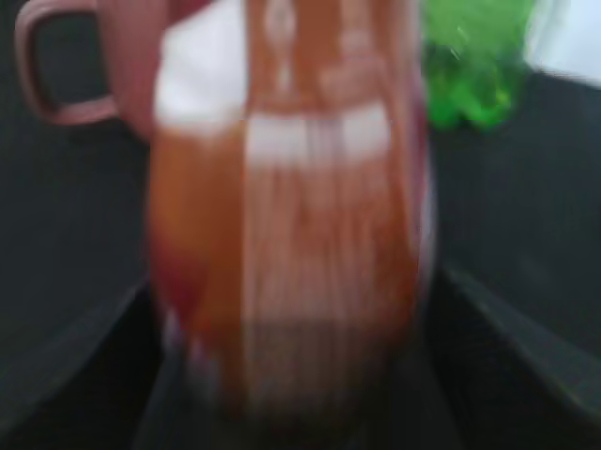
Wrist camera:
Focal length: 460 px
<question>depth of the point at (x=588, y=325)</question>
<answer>198 millimetres.</answer>
